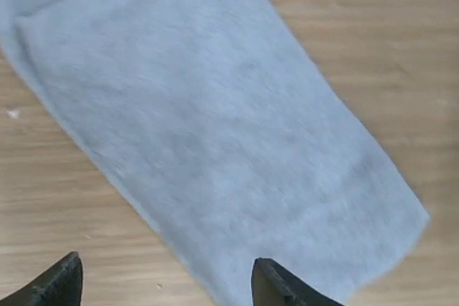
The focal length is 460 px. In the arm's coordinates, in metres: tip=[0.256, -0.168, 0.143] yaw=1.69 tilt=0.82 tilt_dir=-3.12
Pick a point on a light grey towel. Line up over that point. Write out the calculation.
Light grey towel: pixel (165, 62)
Where the gripper would land: (151, 229)
Gap right in the picture ≈ 0.009 m
Gap up in the picture ≈ 0.098 m
Picture right, in the arm's axes = (cos(yaw), sin(yaw)) = (cos(1.69), sin(1.69)) = (-0.119, 0.993)
Picture up, in the arm's axes = (-sin(yaw), cos(yaw)) = (-0.993, -0.119)
Move = gap right × picture right + gap up × picture up = 0.009 × (-0.119, 0.993) + 0.098 × (-0.993, -0.119) = (-0.098, -0.003) m
New position = tip + move = (0.256, -0.168) + (-0.098, -0.003) = (0.158, -0.171) m
Distance to move = √((-0.098)² + (-0.003)²) = 0.098 m
Already lined up (within 0.02 m)? 0.098 ≥ 0.02, so no
